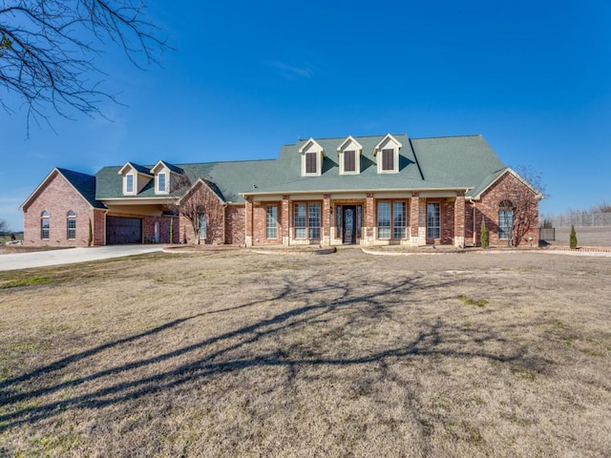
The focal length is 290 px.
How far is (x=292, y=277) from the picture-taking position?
7930 millimetres

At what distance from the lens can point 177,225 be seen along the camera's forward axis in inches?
1030

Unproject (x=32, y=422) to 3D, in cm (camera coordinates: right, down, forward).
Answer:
(-202, 143, 217)

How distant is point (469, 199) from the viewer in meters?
17.9

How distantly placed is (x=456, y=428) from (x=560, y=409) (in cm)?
91

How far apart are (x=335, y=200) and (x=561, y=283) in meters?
12.3

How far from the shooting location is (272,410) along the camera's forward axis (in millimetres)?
2264

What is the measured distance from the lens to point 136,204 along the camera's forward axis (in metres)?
24.1

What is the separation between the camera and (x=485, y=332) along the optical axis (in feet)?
12.4

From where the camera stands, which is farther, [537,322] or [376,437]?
[537,322]

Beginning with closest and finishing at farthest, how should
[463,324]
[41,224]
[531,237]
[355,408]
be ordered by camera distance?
[355,408] → [463,324] → [531,237] → [41,224]

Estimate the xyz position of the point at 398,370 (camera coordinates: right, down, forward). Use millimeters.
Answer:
(902, 1373, 2838)

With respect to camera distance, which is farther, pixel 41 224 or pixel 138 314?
pixel 41 224

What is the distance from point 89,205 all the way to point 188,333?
78.4 feet

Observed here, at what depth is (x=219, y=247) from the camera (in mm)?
17312

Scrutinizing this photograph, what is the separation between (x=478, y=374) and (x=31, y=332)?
540 cm

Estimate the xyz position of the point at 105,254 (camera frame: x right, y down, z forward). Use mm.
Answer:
(-11105, 1405, 16266)

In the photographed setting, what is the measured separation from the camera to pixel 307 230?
18.9 meters

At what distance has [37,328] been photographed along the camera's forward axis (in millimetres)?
4047

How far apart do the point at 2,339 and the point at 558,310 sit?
25.8ft

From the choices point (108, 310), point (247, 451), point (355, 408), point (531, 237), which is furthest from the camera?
point (531, 237)

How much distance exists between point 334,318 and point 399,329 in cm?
96

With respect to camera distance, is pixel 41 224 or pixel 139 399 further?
pixel 41 224
